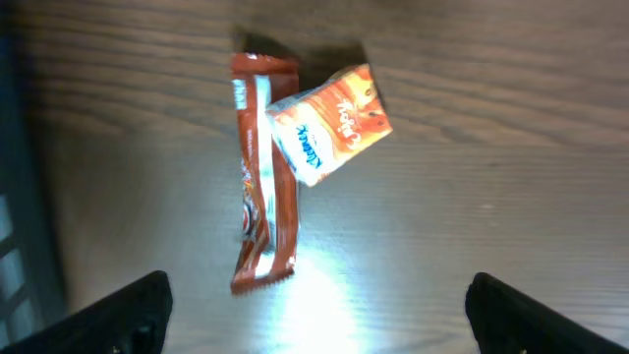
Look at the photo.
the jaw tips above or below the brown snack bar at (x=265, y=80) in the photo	below
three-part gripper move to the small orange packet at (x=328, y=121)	right by 0.8 centimetres, up by 1.6 centimetres, forward by 12.1 centimetres
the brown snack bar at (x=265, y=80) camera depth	21.0 centimetres
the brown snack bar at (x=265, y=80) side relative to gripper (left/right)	left
